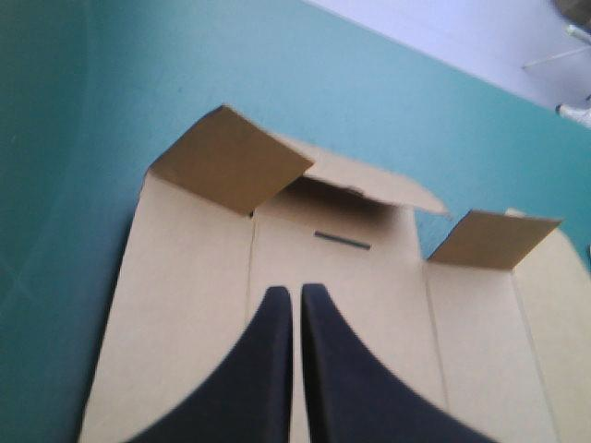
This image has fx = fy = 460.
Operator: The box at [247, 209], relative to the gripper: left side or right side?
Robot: left
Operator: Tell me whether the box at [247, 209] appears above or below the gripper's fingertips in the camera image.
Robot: above
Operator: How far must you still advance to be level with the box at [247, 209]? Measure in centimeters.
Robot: 24.8 centimeters
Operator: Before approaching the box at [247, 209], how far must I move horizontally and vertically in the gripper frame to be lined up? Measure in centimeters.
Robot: left: 3.6 centimeters and down: 7.0 centimeters
